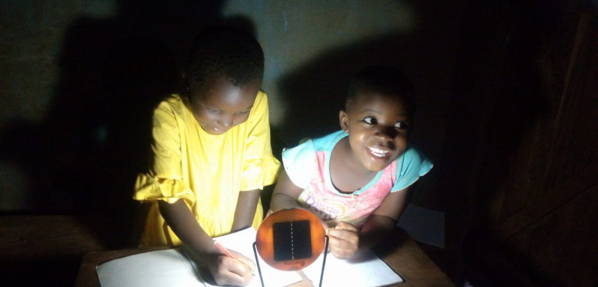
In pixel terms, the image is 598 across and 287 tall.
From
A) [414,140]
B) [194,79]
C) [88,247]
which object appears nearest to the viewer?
[194,79]

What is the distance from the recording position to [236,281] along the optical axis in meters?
0.84

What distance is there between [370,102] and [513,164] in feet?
2.89

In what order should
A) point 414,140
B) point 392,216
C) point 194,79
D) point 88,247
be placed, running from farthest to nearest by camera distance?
1. point 414,140
2. point 88,247
3. point 392,216
4. point 194,79

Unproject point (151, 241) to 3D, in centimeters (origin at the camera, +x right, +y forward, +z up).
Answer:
(-41, 115, -27)

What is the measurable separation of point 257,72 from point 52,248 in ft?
3.15

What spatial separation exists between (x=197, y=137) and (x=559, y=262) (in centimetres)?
132

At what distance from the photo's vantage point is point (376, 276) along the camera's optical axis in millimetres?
932

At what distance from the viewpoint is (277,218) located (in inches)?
31.4

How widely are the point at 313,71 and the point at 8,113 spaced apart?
1106 mm

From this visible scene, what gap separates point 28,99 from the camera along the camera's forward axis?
4.75 feet

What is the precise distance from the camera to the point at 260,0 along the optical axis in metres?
1.40

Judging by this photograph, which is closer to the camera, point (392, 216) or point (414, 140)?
point (392, 216)

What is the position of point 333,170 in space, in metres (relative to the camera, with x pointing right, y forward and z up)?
(0.10, 1.16, -0.08)

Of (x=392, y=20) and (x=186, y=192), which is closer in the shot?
(x=186, y=192)

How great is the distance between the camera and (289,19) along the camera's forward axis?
1.43 m

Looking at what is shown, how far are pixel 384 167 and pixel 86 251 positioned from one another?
102 centimetres

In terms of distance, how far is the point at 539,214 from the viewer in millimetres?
1506

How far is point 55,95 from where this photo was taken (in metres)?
1.45

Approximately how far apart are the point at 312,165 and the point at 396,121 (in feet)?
0.91

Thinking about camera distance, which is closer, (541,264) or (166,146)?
(166,146)

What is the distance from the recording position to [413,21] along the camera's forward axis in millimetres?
1477

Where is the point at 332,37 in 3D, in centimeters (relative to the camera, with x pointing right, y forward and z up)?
(12, 147, 38)
